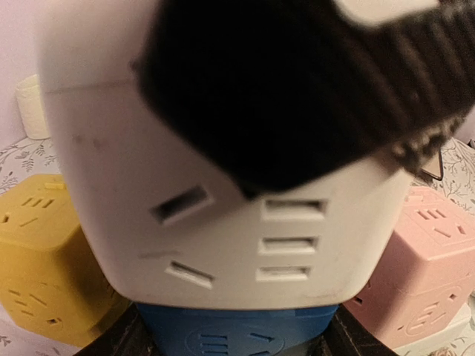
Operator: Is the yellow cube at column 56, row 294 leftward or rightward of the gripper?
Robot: Left.
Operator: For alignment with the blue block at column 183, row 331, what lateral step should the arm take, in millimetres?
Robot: 16 millimetres left.
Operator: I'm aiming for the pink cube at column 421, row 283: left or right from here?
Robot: Right.
